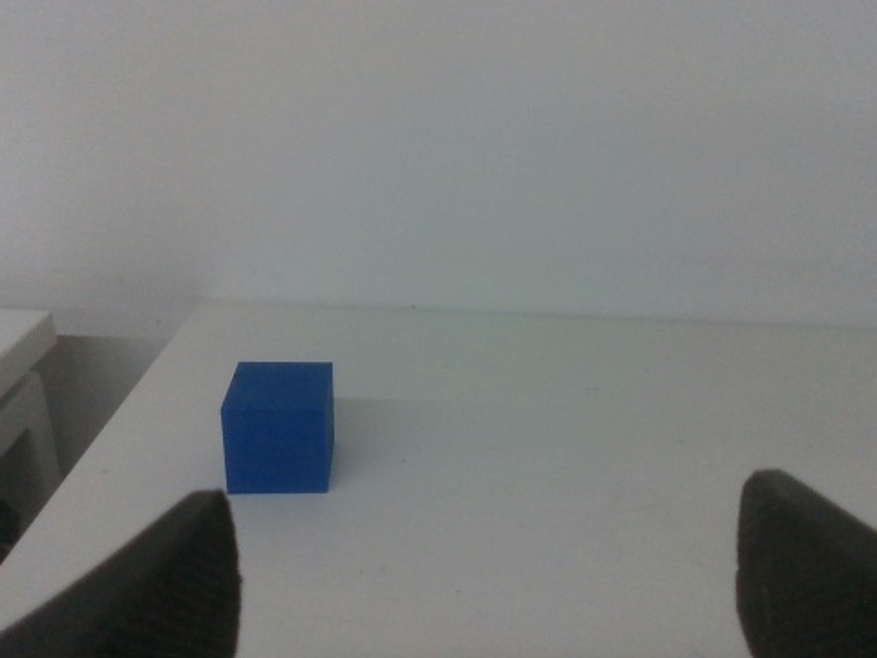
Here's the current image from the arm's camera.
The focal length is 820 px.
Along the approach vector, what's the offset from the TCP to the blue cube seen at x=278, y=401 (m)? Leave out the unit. 0.279
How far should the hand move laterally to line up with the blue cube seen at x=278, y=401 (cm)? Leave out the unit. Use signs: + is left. 10.0
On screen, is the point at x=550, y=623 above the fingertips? no
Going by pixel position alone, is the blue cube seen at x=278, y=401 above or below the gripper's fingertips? above
